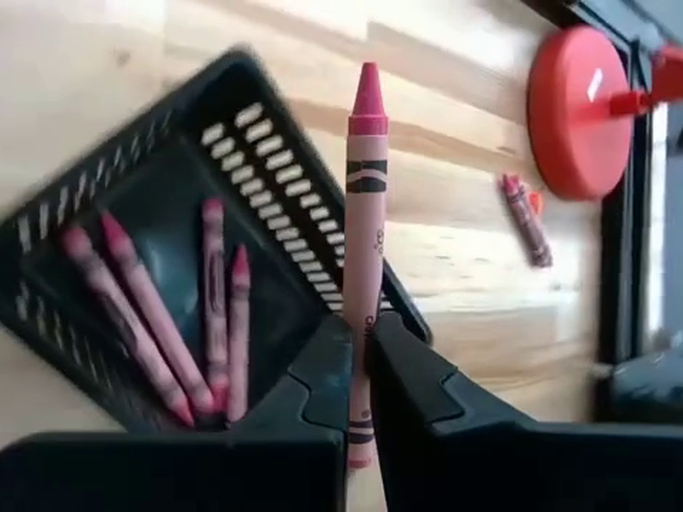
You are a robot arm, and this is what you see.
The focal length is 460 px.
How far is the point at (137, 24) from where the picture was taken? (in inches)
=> Estimated at 7.2 in.
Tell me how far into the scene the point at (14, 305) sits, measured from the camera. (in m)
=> About 0.118 m from the camera.
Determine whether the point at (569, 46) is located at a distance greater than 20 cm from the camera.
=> Yep.
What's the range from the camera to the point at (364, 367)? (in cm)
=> Roughly 9.0 cm from the viewpoint.
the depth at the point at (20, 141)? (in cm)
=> I'd estimate 15.7 cm.
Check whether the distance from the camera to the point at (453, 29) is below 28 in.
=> Yep.
